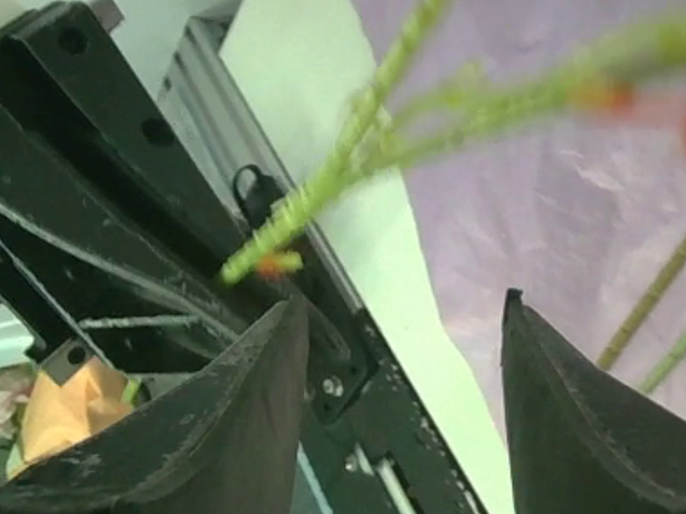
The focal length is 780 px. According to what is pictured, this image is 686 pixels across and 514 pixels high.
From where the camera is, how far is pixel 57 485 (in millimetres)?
69

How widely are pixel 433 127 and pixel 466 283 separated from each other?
95mm

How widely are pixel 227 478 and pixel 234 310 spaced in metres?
0.123

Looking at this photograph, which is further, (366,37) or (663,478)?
(366,37)

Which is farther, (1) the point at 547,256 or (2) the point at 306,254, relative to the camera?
(2) the point at 306,254

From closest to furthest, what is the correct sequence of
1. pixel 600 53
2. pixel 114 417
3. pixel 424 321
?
pixel 600 53
pixel 424 321
pixel 114 417

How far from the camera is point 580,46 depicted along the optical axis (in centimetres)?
38.4

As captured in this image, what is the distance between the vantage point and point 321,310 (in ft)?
1.807

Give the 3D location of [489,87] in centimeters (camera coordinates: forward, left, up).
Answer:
(42.2, -8.1, 9.3)

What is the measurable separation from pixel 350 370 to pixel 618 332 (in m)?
0.209

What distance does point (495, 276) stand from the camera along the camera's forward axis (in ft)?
1.359

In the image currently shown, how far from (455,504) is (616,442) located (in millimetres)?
403

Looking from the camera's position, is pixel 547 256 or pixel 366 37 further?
pixel 366 37

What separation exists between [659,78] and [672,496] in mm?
334

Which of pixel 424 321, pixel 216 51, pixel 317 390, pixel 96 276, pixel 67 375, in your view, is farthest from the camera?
pixel 216 51

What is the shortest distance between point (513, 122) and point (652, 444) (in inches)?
13.73

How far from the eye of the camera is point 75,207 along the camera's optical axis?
20.6 centimetres

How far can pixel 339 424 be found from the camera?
0.548 meters

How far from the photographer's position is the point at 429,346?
48.2 cm

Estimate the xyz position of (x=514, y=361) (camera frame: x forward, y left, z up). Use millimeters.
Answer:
(128, -29, -17)

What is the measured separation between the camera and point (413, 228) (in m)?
0.496

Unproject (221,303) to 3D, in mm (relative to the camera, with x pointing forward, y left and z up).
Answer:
(205, 31, -12)

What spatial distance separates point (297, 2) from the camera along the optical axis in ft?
1.995
